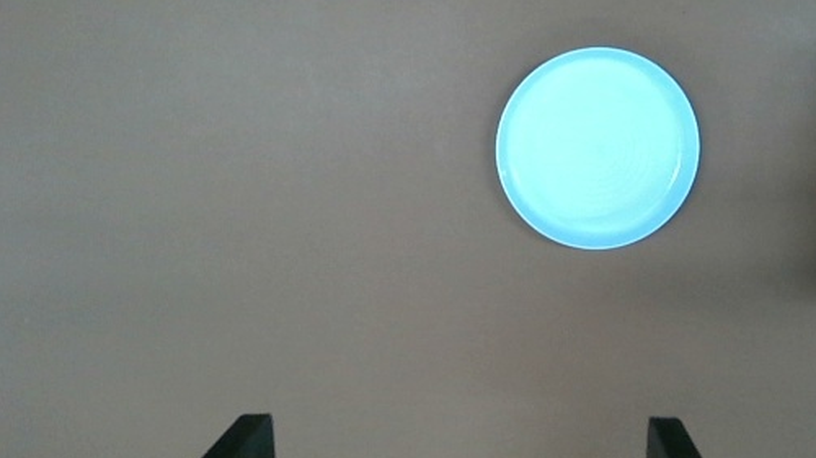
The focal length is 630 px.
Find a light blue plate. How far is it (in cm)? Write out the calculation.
Position in the image: (598, 149)
Edge pixels: (496, 148), (699, 148)
Size in pixels = 699 - 496 = 203 px
True size ~ 18.6 cm
Distance from the camera = focal length * true size / size in pixels = 630 * 18.6 / 203 = 57.7 cm
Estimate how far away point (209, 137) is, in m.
0.628
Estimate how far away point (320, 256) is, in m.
0.638
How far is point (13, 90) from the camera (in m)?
0.636
